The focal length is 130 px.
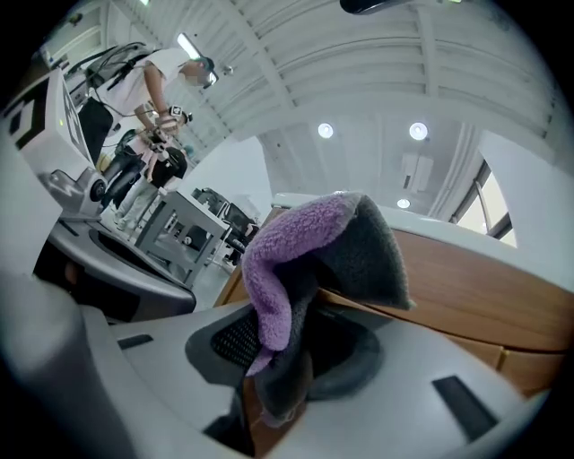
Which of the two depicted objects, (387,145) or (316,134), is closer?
(387,145)

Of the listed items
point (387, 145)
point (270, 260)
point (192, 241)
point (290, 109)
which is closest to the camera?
point (270, 260)

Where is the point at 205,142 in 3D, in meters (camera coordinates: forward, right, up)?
(3.050, -2.280, 2.508)

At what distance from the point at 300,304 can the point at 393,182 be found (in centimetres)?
553.4

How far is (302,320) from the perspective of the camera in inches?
3.34

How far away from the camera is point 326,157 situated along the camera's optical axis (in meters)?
4.37

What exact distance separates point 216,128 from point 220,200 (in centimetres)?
206.5

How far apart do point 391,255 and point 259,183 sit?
438.2 centimetres

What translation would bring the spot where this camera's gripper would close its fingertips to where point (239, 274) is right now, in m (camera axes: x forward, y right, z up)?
(0.044, -0.049, 0.002)

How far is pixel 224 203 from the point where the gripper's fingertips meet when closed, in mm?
2397

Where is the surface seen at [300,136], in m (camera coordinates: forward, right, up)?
(3.972, 0.473, 3.212)

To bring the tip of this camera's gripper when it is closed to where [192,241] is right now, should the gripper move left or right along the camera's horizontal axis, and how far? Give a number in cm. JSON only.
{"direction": "left", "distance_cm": 151.8}

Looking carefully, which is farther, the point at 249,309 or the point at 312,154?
the point at 312,154

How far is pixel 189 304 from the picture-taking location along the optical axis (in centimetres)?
7.3

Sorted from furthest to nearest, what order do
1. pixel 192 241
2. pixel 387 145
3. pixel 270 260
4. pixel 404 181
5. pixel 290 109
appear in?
pixel 404 181 > pixel 387 145 > pixel 192 241 > pixel 290 109 > pixel 270 260

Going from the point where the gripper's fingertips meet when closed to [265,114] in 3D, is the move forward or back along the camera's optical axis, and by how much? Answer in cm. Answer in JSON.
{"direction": "forward", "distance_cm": 177.4}

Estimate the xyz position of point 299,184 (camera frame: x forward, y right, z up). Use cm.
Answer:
(588.3, 55.4, 216.2)

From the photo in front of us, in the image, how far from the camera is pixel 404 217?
101mm

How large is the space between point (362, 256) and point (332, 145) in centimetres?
503.9

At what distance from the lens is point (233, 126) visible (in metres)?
2.42

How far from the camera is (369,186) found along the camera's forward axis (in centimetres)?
445.3

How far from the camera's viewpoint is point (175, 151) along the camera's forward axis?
1.36 m

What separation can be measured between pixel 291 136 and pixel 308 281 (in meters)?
5.17

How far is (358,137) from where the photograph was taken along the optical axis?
329.9cm

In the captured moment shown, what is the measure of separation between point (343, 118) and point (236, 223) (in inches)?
160.89

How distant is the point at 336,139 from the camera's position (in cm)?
367.3

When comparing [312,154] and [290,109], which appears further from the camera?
[312,154]
